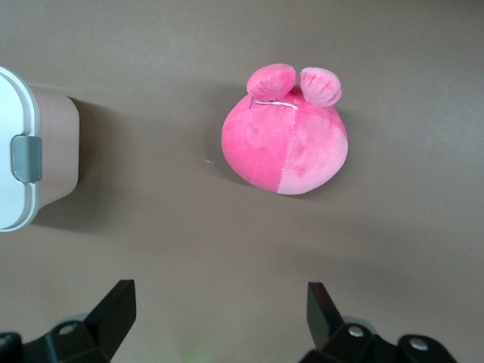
If the gripper drifted off the lid at [20, 144] and ended up over the toy at [284, 139], which way did it drift, left or right?
a: right b: left

a: right

Turned upside down, would this picture show the toy at [284, 139] on the gripper's left?
a: no b: yes

b: yes

